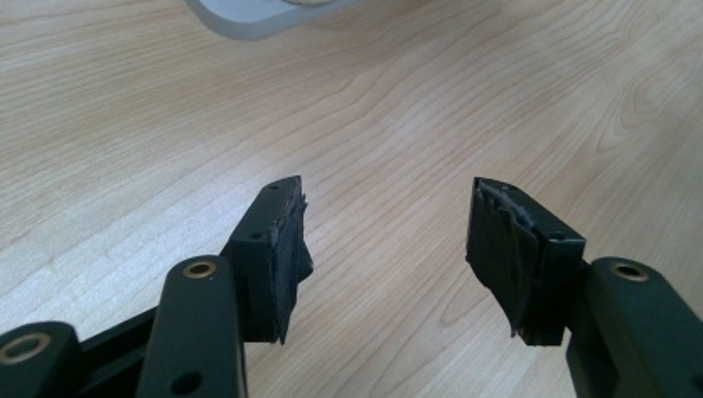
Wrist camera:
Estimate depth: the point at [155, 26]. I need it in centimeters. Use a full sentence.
From the viewpoint of this photo, the point at [155, 26] is 17.7 cm away.

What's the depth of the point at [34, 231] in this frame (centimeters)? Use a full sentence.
Seen from the camera, the point at [34, 231] lies at a depth of 13.0 cm.

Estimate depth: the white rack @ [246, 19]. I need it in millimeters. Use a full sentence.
From where the picture was taken, the white rack @ [246, 19] is about 184 mm away.

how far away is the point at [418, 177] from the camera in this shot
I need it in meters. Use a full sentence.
Measured from the camera, the point at [418, 177] is 0.198 m away.

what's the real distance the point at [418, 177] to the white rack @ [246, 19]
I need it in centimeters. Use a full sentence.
The actual distance between the point at [418, 177] and the white rack @ [246, 19] is close to 12.1 cm.

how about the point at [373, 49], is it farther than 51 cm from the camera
nope

